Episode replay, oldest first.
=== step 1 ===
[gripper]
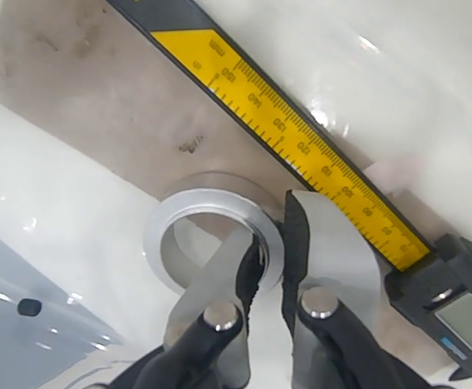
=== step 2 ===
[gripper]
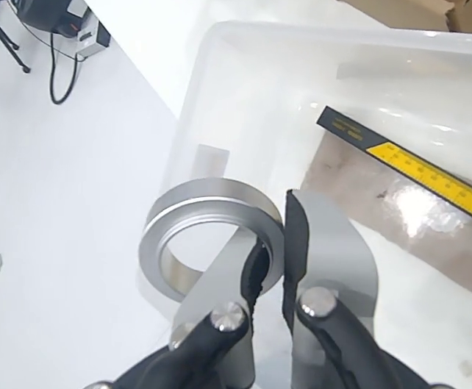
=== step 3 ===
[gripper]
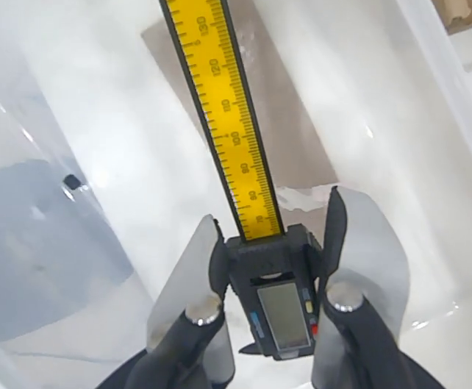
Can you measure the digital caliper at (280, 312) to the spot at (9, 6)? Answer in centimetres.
approx. 20.9 centimetres
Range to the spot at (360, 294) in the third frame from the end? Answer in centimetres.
approx. 8.8 centimetres
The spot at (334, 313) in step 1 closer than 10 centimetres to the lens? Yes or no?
yes
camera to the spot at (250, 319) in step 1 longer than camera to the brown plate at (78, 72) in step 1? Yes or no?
yes
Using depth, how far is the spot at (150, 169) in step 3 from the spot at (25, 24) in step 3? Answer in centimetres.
approx. 9.9 centimetres
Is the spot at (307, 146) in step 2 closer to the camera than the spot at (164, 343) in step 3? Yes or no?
no
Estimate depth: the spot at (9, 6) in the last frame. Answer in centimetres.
approx. 19.9 centimetres
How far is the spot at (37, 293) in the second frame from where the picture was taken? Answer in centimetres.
approx. 239.0 centimetres
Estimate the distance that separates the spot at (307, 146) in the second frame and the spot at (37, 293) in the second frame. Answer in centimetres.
approx. 260.2 centimetres
